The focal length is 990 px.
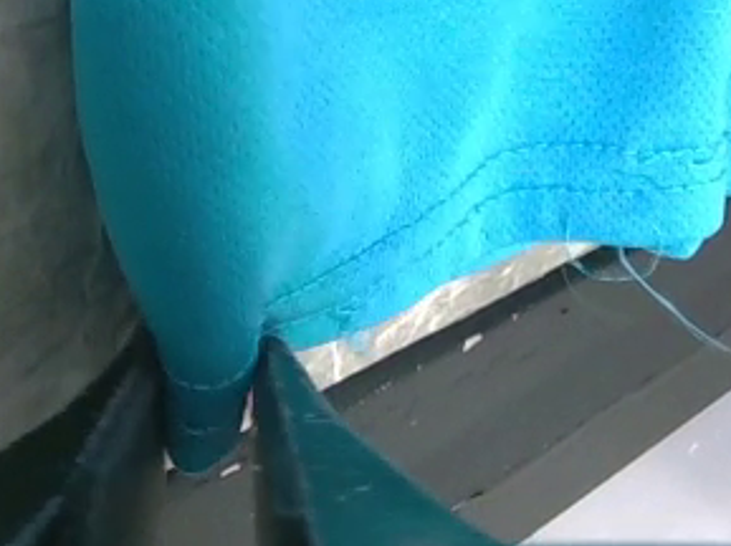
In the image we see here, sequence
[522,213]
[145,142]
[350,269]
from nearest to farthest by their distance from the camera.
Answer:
[145,142], [350,269], [522,213]

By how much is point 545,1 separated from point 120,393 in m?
0.088

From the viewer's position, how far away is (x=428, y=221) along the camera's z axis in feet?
0.533

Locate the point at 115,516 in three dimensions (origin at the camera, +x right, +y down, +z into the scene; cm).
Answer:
(-2.3, 2.2, 8.9)

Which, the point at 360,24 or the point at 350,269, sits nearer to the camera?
the point at 360,24

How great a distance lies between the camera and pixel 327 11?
0.123 m

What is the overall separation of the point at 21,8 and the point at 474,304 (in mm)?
131

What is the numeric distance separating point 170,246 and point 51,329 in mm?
24

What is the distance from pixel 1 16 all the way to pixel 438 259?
9.0 centimetres

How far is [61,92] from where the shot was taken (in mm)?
109

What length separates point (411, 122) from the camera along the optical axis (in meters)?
0.147

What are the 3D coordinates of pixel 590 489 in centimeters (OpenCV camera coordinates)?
(7.3, 7.0, 33.7)

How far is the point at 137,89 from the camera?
10.8cm

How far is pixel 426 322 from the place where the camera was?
20.2cm

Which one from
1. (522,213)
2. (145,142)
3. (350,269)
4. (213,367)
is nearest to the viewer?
(145,142)

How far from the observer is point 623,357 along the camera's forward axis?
0.937 feet

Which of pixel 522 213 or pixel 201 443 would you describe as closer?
pixel 201 443

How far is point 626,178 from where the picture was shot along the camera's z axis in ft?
0.579

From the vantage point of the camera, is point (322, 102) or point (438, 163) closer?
point (322, 102)

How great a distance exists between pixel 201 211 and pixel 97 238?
0.058 ft

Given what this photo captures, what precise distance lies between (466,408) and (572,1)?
108 millimetres

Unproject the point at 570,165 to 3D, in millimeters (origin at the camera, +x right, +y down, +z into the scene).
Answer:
(34, -18, 174)

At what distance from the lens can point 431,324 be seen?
0.205 meters
